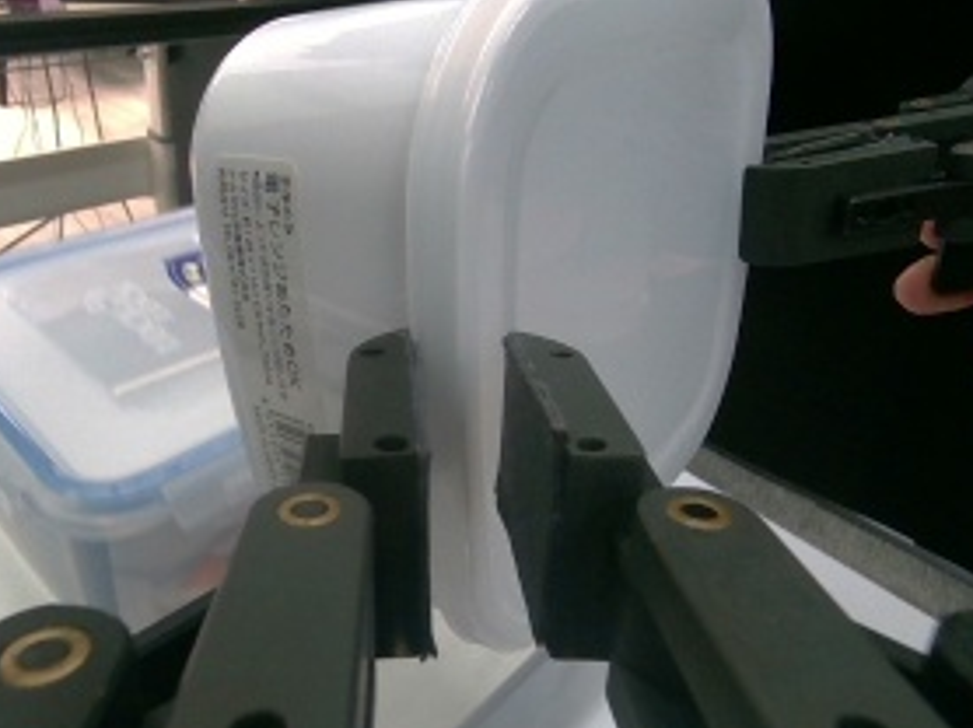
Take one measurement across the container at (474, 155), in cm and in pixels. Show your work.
Physical size ≈ 13.6 cm
Opposite edges: (218, 322), (736, 322)
Apparent size = 736 - 218 = 518 px
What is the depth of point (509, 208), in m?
0.121
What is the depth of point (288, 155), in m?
0.141
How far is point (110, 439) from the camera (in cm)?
17.7
